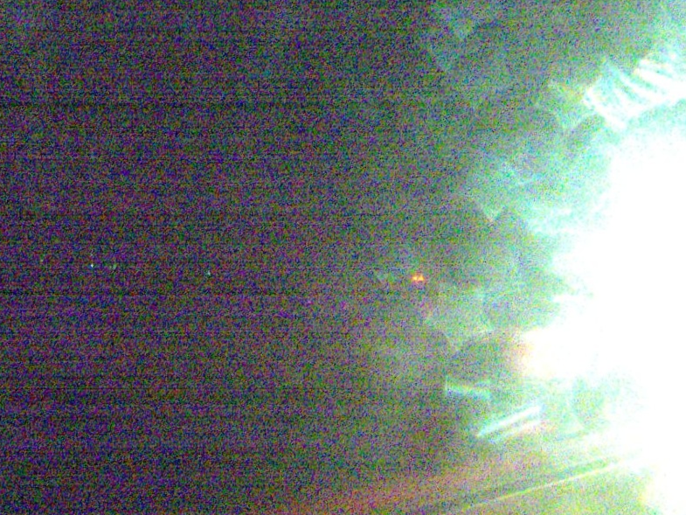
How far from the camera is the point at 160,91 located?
5.27 metres

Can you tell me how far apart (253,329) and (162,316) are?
0.79 metres

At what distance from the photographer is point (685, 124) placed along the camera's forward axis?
3951 centimetres

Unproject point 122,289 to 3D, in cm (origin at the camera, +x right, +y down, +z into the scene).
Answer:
(-132, 18, 506)

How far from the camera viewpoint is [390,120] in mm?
30152

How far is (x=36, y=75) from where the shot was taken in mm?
5038

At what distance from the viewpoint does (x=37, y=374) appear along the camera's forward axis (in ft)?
15.6

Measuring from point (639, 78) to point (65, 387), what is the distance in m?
26.3

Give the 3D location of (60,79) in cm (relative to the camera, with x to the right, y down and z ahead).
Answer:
(-167, -102, 497)

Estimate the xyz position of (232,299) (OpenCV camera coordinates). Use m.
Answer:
(-0.81, 0.30, 6.36)

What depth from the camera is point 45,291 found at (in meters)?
4.37

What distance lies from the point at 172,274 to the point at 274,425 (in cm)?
513

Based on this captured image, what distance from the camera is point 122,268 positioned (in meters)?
4.80

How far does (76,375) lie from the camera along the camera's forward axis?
4995 millimetres

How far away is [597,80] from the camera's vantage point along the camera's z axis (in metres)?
35.7
